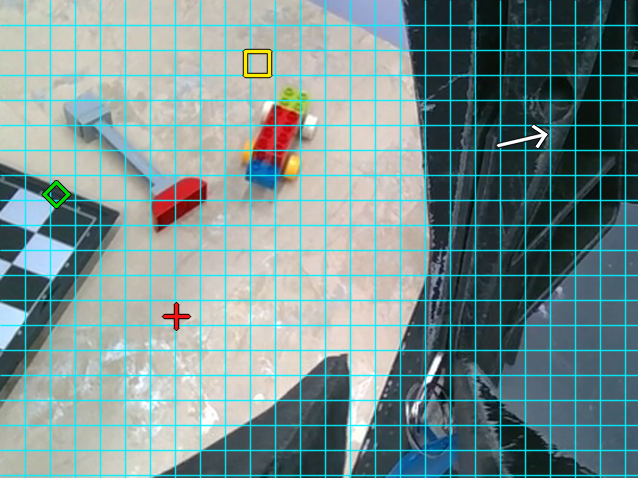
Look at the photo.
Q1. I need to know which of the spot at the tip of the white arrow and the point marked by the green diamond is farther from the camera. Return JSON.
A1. {"value": "point marked by the green diamond"}

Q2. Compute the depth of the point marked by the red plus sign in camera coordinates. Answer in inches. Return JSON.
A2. {"value_in": 24.4}

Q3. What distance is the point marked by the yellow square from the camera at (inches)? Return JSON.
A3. {"value_in": 31.4}

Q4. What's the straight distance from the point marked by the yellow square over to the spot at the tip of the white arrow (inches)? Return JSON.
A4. {"value_in": 27.7}

